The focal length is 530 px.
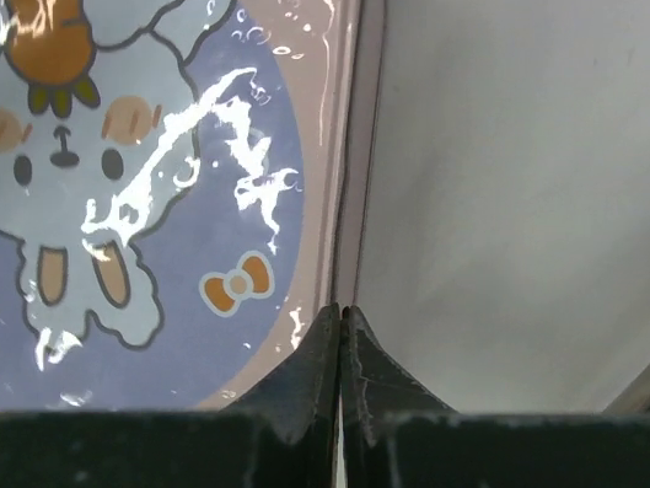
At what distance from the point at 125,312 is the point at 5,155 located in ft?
0.209

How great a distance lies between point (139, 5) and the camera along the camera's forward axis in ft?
0.510

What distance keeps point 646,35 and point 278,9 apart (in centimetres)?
12.5

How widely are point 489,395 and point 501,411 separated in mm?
14

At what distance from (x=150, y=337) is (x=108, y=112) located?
0.069m

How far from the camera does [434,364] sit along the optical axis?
209 mm

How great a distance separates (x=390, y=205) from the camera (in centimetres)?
20.3

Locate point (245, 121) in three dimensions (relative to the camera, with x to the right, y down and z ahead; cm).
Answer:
(-2.2, -3.4, 15.1)

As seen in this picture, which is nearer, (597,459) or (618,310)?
(597,459)

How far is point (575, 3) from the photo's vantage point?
179 mm

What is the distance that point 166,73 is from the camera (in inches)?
6.14

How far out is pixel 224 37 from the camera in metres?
0.150

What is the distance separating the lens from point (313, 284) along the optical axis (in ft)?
0.494

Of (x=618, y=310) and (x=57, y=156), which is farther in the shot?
(x=618, y=310)

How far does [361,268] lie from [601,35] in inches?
4.64

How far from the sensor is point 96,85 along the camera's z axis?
162 mm

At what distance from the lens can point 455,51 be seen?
19.0cm

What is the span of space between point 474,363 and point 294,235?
0.100 m

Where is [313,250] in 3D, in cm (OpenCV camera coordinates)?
(-0.3, 0.2, 15.0)

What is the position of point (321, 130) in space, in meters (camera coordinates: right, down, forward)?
(-0.001, -0.031, 0.146)

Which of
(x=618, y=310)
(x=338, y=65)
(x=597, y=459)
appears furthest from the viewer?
(x=618, y=310)

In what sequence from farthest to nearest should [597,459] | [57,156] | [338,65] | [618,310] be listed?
[618,310] > [57,156] > [338,65] > [597,459]

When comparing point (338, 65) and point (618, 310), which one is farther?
point (618, 310)
